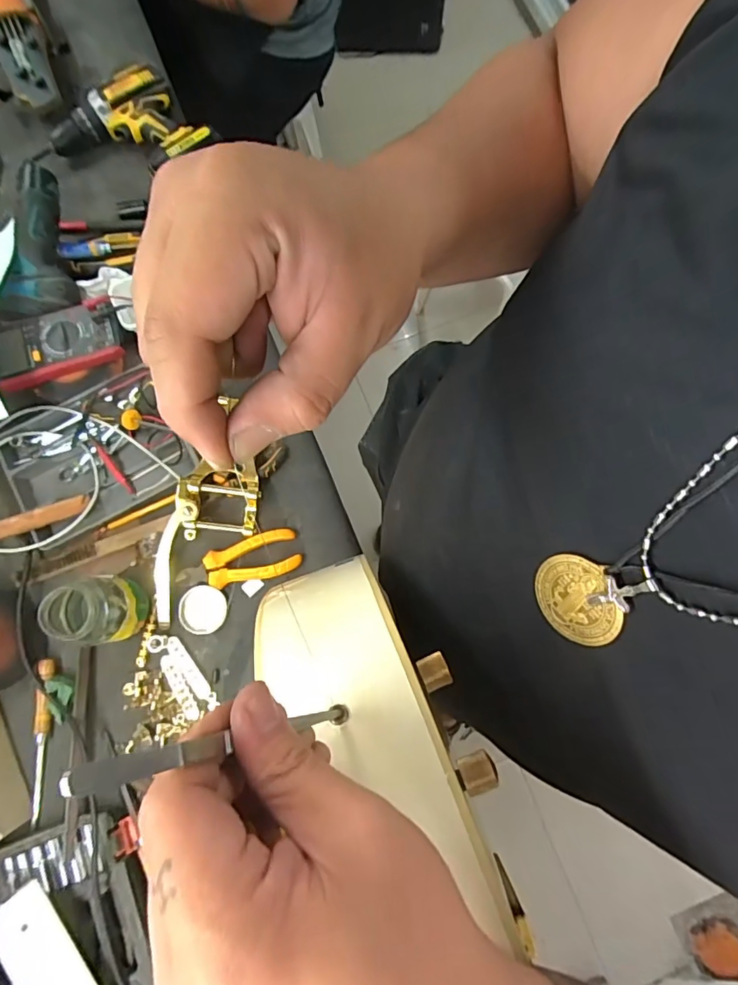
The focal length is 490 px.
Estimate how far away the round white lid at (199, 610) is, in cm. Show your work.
Edges: (203, 584), (203, 635)
Physical size: about 6.5 cm
Apparent size = 635 - 584 = 51 px
Distance = focal length * physical size / apparent size = 490 * 6.5 / 51 = 62.5 cm
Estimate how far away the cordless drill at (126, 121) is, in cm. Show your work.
Edges: (34, 159), (172, 97)
Physical size: about 22.0 cm
Apparent size = sqrt((172 - 34)^2 + (159 - 97)^2) = 151 px
Distance = focal length * physical size / apparent size = 490 * 22.0 / 151 = 71.4 cm
